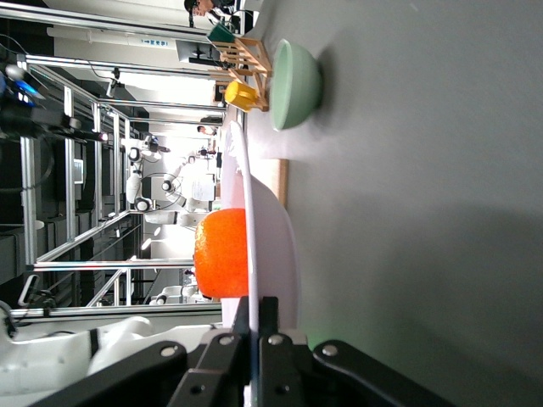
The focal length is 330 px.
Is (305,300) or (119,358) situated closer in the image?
(305,300)

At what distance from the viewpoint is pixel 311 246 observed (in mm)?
507

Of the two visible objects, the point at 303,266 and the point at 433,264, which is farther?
the point at 303,266

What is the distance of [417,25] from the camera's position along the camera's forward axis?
259 millimetres

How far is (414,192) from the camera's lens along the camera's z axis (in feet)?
0.851

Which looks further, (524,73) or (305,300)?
(305,300)

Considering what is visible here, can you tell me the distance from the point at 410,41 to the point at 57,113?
0.655 m

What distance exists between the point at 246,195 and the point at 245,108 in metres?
0.865

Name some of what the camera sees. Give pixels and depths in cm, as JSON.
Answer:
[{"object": "orange", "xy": [223, 253], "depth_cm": 21.2}]

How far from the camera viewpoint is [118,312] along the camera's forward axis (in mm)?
1293

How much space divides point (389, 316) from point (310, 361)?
0.656ft

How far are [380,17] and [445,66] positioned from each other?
12.8cm

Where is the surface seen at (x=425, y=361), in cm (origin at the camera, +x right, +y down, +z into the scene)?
(11.1, 11.5, 23.9)

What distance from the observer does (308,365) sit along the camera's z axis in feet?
0.366

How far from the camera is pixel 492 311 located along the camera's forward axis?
186 millimetres

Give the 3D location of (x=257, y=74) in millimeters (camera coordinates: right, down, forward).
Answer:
(-51, -398, 997)

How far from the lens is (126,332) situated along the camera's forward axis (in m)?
0.756

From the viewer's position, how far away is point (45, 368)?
641 mm
